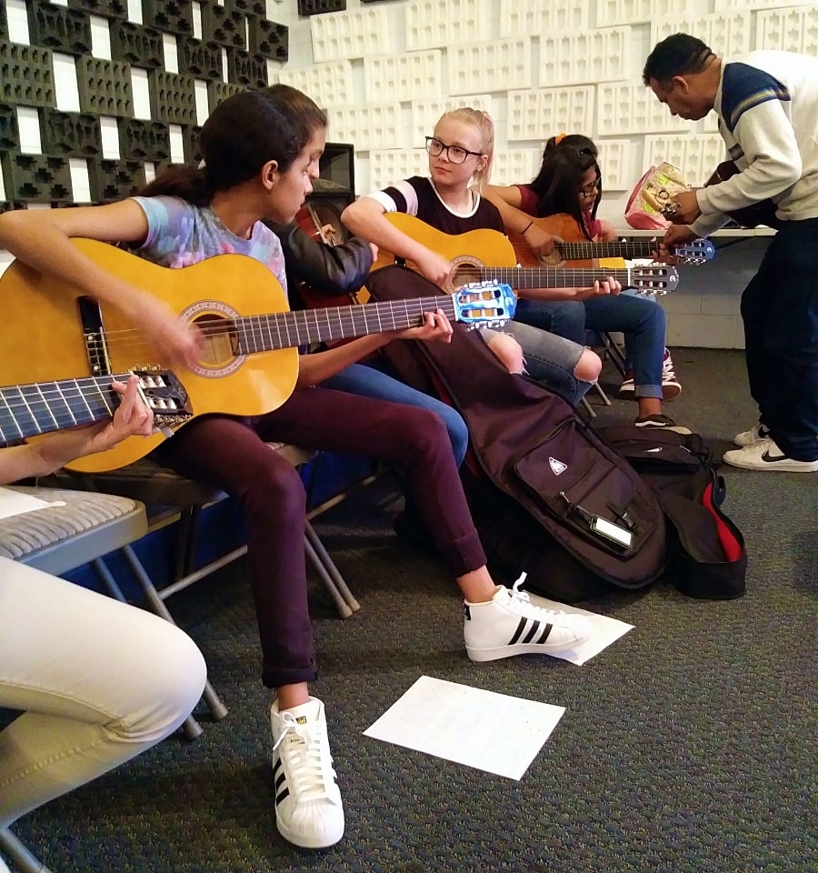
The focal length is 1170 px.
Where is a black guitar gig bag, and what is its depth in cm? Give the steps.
Pixel: (533, 467)
Opposite edges: (375, 271), (632, 587)
Apparent size = √((632 - 375)² + (587 - 271)²) = 407 px
Physical size ≈ 87.7 cm
Distance from the camera = focal length · physical size / apparent size = 1170 · 87.7 / 407 = 252.1 cm
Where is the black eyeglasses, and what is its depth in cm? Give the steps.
Pixel: (449, 150)
Opposite edges: (426, 145), (479, 156)
Apparent size = √((479 - 426)² + (156 - 145)²) = 54 px
Physical size ≈ 13.7 cm
Distance from the camera = focal length · physical size / apparent size = 1170 · 13.7 / 54 = 296.8 cm
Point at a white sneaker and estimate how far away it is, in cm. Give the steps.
Pixel: (304, 777)
Opposite edges: (295, 707), (314, 847)
Apparent size = √((314 - 295)² + (847 - 707)²) = 141 px
Physical size ≈ 22.5 cm
Distance from the camera = focal length · physical size / apparent size = 1170 · 22.5 / 141 = 186.7 cm
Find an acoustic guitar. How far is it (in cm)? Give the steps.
Pixel: (506, 261)
Opposite edges: (381, 253), (673, 288)
Apparent size = √((673 - 381)² + (288 - 253)²) = 294 px
Physical size ≈ 77.3 cm
Distance from the camera = focal length · physical size / apparent size = 1170 · 77.3 / 294 = 307.6 cm
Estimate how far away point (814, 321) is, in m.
3.003
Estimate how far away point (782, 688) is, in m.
2.130
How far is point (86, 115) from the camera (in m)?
3.709
